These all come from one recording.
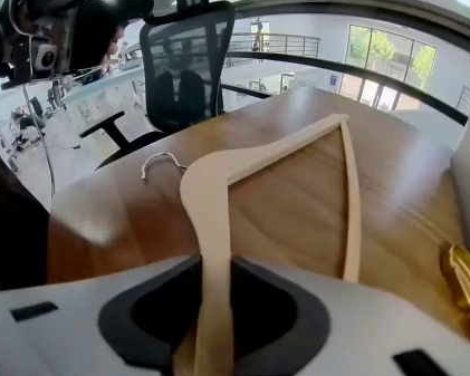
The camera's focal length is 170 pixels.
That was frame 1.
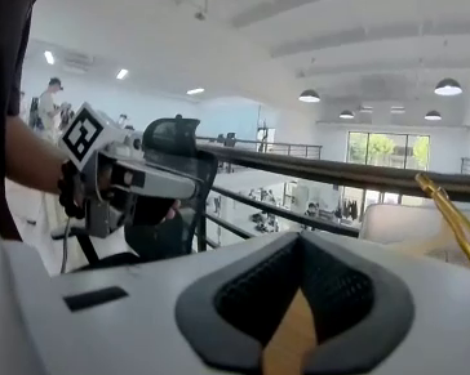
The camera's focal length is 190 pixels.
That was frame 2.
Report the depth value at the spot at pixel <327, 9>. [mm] 2271 millimetres
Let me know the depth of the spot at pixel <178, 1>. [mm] 2746 millimetres
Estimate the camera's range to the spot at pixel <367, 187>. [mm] 502 millimetres
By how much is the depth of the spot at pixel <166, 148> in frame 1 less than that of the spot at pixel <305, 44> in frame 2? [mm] 3319 millimetres
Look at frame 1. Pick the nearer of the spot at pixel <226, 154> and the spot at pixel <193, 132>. the spot at pixel <226, 154>
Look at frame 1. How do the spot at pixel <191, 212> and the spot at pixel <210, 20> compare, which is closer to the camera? the spot at pixel <191, 212>
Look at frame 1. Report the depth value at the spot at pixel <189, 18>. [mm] 439 millimetres
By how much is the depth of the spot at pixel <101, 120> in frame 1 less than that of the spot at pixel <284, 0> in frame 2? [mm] 1789 millimetres
